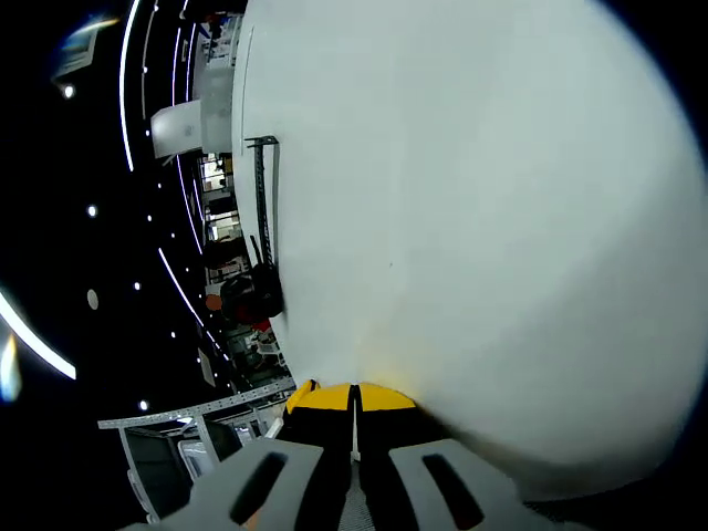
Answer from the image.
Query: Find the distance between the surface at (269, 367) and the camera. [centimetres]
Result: 461.6 cm.
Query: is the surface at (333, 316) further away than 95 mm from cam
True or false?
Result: true
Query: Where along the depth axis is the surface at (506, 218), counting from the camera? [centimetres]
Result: Roughly 3.7 cm from the viewpoint.
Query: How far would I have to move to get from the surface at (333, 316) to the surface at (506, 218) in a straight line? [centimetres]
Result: Best guess: 11.0 cm.
